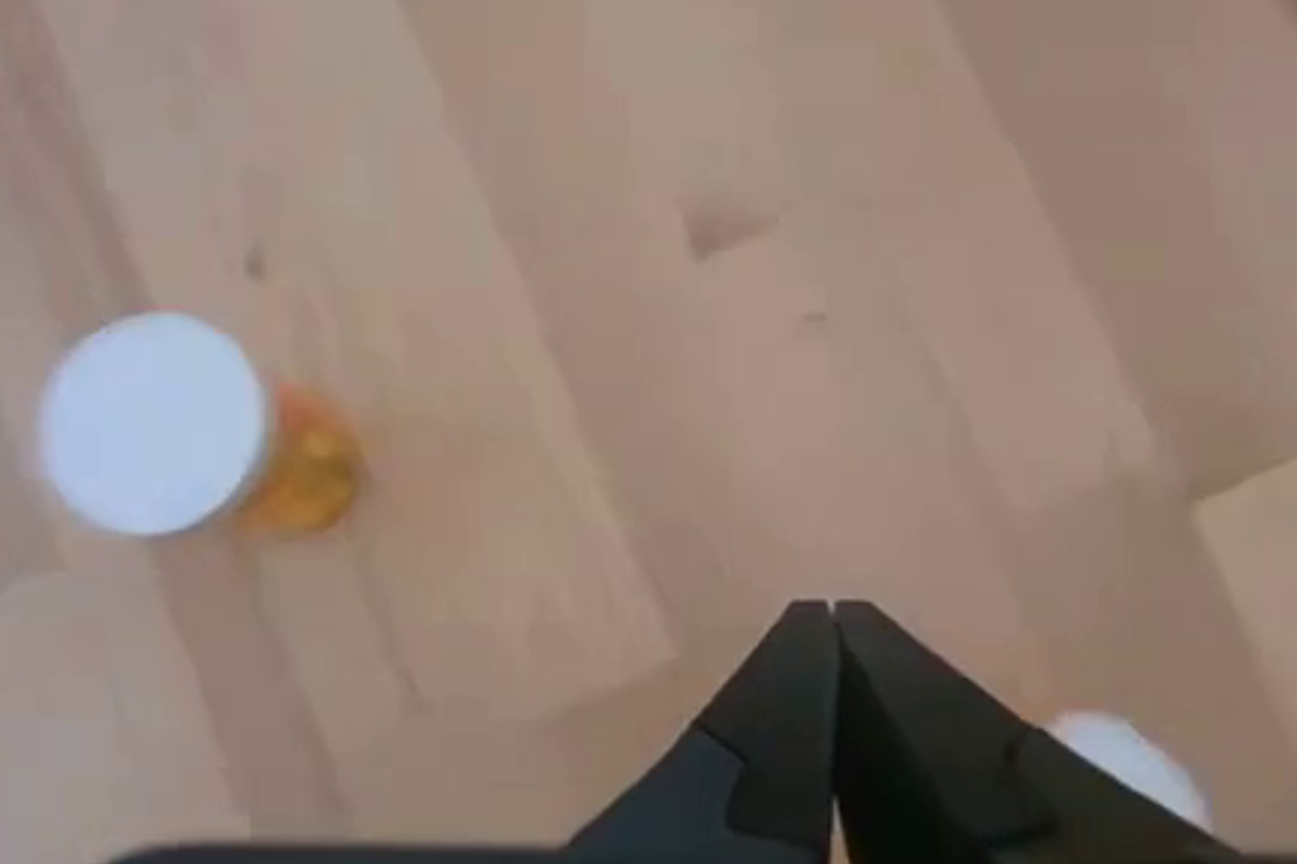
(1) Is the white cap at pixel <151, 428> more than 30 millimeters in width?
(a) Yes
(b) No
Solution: a
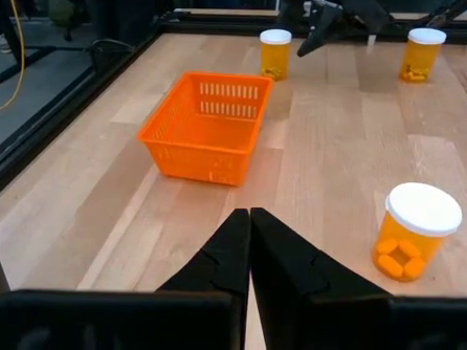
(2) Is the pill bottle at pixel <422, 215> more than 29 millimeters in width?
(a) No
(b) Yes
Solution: b
